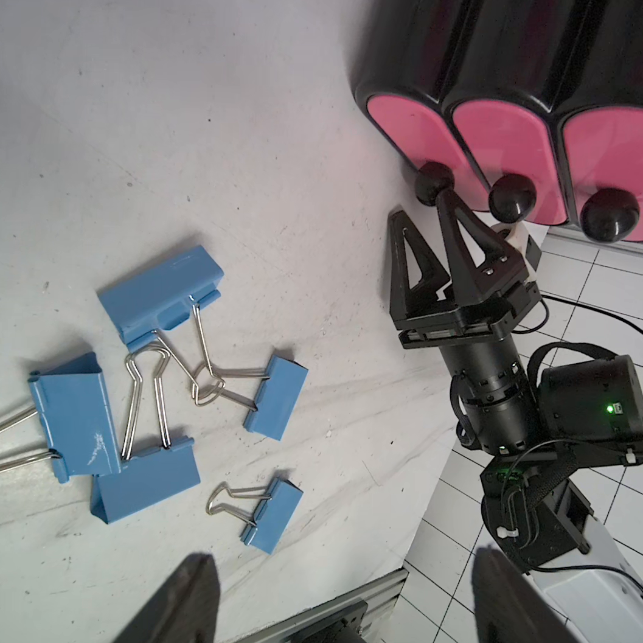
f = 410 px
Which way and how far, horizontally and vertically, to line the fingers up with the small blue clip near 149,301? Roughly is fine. Translate 3 inches left and 1 inch up.
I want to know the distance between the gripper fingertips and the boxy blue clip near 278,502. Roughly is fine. Around 10 inches, I'd say.
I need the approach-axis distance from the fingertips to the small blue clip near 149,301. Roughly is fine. Approx. 4 inches.
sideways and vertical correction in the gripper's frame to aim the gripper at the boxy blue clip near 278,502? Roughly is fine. Shift 2 inches left and 7 inches down.
